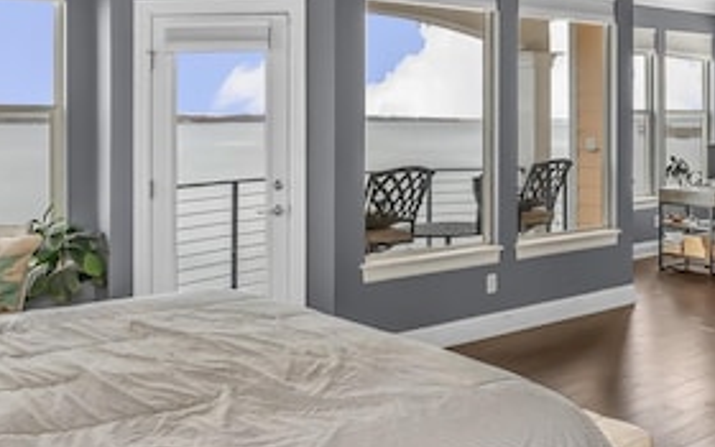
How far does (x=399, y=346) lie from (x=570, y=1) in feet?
13.2

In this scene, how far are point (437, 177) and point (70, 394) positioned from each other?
4.02 meters

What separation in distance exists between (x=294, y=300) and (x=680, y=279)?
12.6ft

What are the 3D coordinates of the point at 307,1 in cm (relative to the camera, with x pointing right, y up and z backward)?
(-26, 122, -462)

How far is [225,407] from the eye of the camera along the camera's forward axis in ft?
6.23

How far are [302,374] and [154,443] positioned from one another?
0.47m

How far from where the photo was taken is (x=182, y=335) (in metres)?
2.52

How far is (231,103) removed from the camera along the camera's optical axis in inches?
191

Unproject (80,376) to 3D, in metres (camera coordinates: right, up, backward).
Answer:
(-0.65, -0.36, -2.17)

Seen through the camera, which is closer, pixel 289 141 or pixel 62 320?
pixel 62 320

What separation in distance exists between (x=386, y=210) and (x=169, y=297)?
8.33ft

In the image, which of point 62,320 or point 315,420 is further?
point 62,320

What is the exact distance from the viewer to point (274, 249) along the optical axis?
15.8ft

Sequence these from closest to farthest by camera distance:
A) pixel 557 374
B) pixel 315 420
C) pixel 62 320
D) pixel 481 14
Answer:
pixel 315 420 < pixel 62 320 < pixel 557 374 < pixel 481 14

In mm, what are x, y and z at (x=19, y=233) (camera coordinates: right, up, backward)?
(-1719, -40, -4690)

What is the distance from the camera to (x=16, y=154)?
200 inches

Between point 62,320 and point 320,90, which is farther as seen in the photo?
point 320,90

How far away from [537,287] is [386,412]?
13.0 feet

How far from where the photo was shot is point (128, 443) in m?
1.74

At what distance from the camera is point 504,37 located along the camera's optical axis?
533 cm

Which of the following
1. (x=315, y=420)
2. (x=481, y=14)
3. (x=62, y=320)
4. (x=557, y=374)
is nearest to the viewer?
(x=315, y=420)

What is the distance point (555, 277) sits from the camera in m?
5.70

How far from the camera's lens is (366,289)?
16.0ft
